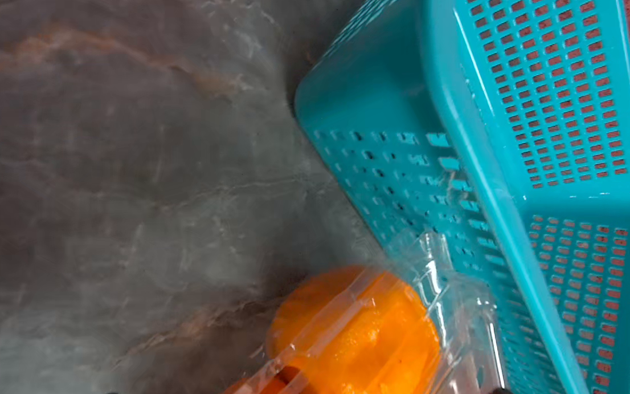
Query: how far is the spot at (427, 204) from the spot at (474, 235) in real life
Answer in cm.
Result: roughly 2.2cm
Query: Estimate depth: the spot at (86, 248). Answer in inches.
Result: The spot at (86, 248) sits about 5.3in away.
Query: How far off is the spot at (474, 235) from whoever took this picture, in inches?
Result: About 6.3in.
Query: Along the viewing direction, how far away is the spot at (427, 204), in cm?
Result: Maybe 16.9cm.
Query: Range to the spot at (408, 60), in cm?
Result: Estimated at 11.7cm.
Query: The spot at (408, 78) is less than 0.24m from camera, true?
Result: Yes
